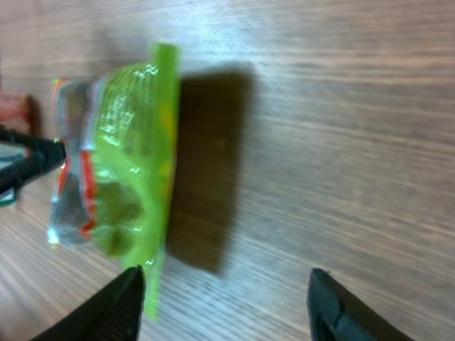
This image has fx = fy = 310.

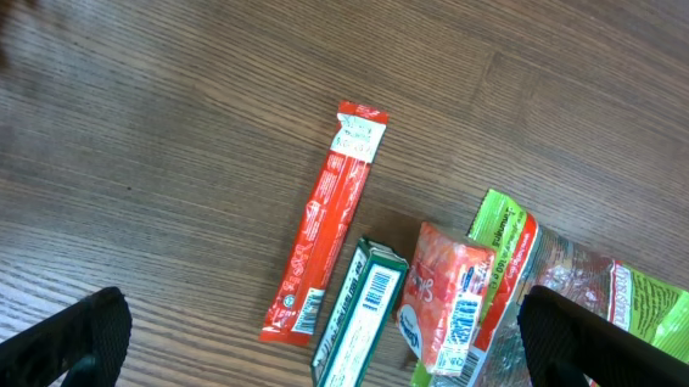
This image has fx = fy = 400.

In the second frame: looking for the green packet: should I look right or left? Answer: Right
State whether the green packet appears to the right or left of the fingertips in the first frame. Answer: Left
